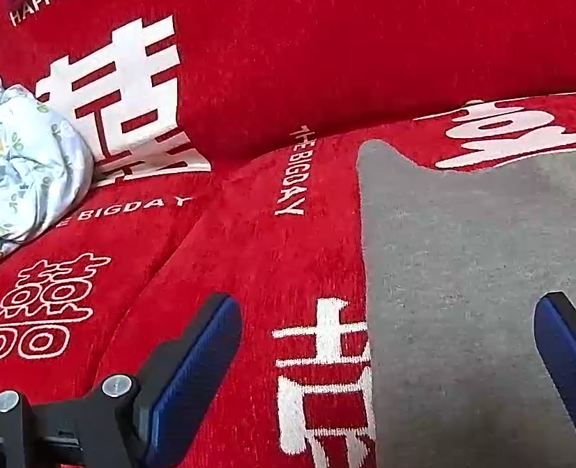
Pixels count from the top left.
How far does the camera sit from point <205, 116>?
The depth is 64.0 cm.

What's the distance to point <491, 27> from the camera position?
About 47.3 cm from the camera.

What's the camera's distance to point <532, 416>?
Looks like 15.4 cm.

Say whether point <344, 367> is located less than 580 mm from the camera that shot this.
yes

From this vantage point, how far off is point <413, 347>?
It's roughly 19.8 cm from the lens.

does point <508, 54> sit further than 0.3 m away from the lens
yes

